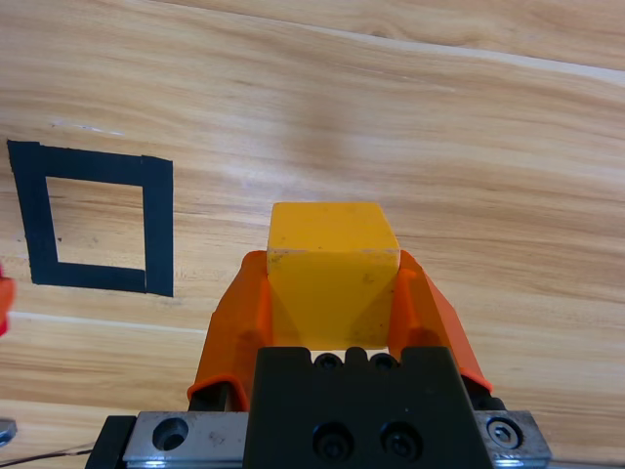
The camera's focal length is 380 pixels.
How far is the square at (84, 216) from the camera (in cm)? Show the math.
True size ≈ 10.2 cm
Endpoints: (20, 211), (173, 225)
Size in the image = √((173 − 20)² + (225 − 211)²) = 154 px
Depth = focal length × true size / size in the image = 380 × 10.2 / 154 = 25.2 cm
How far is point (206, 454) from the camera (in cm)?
7.2
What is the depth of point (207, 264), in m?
0.274
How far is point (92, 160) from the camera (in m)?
0.242
